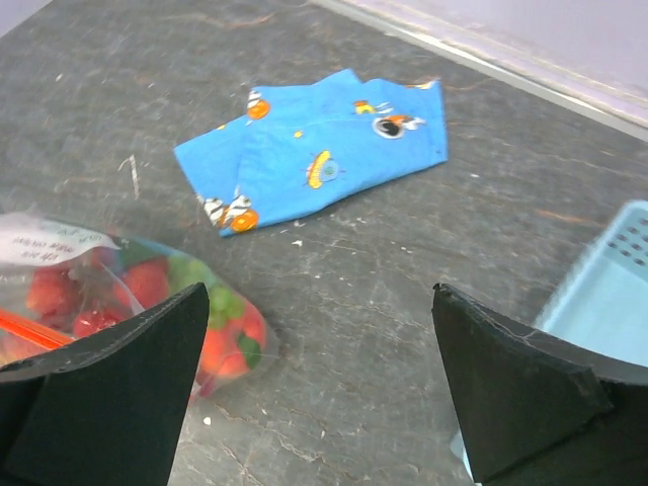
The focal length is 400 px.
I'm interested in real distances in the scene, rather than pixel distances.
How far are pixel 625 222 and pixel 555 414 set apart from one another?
394 millimetres

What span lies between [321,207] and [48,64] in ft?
1.61

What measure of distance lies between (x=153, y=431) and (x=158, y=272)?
0.21 m

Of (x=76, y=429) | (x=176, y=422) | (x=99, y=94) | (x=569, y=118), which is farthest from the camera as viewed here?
(x=99, y=94)

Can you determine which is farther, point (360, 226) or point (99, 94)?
point (99, 94)

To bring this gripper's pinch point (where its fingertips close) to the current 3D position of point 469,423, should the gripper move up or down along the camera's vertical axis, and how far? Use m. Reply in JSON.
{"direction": "down", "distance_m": 0.035}

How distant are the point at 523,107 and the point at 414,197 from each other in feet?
0.67

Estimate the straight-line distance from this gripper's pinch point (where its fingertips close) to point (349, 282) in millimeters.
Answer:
279

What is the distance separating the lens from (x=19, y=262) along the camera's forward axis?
23.9 centimetres

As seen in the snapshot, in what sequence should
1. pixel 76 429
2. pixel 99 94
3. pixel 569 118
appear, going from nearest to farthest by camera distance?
pixel 76 429 → pixel 569 118 → pixel 99 94

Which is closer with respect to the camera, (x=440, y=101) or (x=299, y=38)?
(x=440, y=101)

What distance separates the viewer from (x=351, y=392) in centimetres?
38.1

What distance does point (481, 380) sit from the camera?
4.11 inches

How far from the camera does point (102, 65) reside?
0.58m

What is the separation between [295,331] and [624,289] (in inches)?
13.55

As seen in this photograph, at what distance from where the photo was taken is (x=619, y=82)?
50.2cm

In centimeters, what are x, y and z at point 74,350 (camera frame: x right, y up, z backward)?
(-5.4, -2.3, -8.4)

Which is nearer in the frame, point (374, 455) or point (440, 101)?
point (374, 455)

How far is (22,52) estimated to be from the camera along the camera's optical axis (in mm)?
600

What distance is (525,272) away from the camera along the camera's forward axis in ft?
1.39

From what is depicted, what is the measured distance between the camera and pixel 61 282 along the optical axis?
24.7 cm

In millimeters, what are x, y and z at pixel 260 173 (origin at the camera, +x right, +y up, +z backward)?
(-77, 86, -481)

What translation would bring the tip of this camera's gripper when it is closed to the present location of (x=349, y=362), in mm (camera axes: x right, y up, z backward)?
(28, -101, -243)

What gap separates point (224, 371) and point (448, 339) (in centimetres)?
24.9

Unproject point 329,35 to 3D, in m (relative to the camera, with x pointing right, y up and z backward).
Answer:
(0.009, 0.309, -0.583)

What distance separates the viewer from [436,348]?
1.294 ft

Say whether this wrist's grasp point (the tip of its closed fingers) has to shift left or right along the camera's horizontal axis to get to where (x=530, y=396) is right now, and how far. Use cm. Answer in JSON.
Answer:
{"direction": "right", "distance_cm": 4.4}
